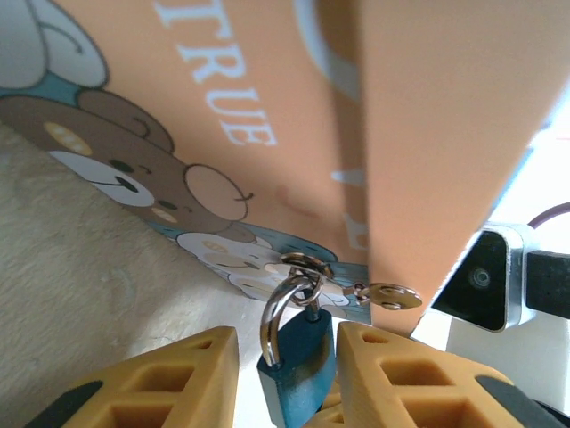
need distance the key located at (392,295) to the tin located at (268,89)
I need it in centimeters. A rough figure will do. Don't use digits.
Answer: five centimetres
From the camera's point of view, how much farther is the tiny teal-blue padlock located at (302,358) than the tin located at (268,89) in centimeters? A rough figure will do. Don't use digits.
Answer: five centimetres
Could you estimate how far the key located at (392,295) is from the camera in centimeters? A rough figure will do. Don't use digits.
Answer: seven centimetres
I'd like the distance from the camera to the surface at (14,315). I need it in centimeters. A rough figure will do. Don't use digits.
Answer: six centimetres
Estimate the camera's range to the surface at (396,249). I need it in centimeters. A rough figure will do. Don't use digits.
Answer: six centimetres
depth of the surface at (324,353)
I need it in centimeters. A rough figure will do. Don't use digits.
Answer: ten centimetres
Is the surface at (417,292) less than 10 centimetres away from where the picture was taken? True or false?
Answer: true
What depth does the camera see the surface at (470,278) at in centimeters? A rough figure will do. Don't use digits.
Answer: fifteen centimetres
